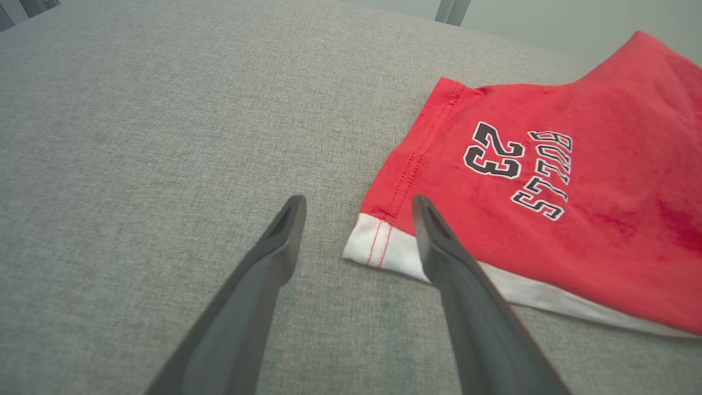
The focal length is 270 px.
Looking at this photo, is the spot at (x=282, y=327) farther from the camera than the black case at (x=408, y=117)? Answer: No black case in this image.
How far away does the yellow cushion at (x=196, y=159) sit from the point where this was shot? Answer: Not visible.
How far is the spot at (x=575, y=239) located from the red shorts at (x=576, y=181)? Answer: 3.8 centimeters.
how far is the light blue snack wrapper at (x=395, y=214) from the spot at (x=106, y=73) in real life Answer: No light blue snack wrapper visible.
